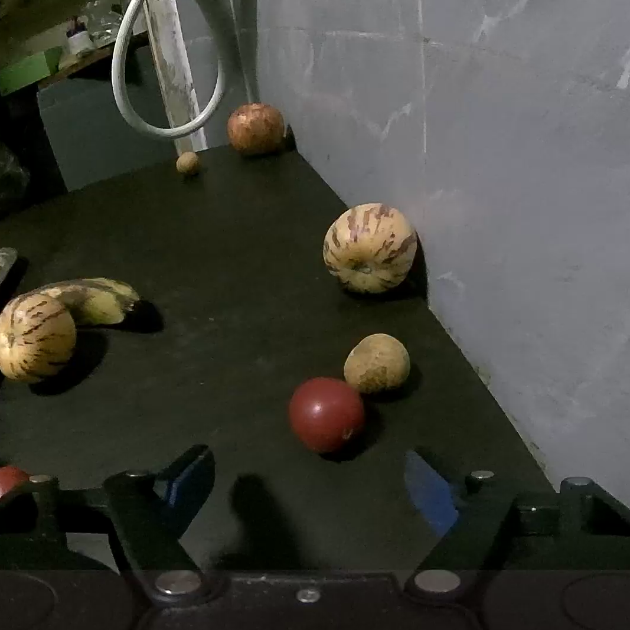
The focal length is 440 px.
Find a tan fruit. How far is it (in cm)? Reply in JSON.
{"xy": [376, 364], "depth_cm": 19.2}
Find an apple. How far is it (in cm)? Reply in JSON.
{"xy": [255, 127], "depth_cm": 43.5}
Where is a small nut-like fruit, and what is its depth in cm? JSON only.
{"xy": [187, 163], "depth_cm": 43.8}
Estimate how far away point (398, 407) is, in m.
0.204
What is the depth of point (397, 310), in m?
0.253
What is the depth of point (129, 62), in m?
0.904
